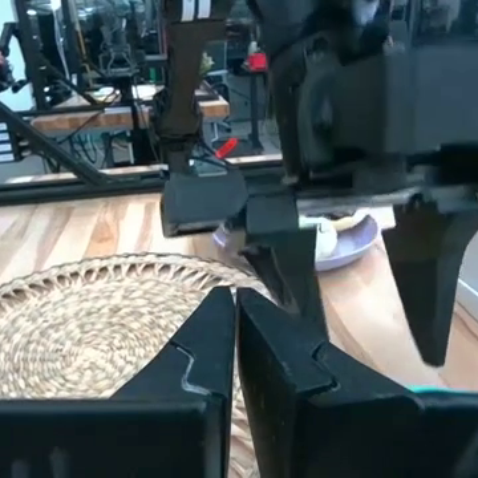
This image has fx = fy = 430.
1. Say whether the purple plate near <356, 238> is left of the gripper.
no
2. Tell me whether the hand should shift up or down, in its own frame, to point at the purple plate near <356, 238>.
Shift down.
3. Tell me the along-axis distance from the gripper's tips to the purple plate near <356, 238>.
37.4 centimetres ahead.
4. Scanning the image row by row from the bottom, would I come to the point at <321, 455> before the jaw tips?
Yes.
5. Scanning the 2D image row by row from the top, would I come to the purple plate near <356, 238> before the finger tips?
Yes.
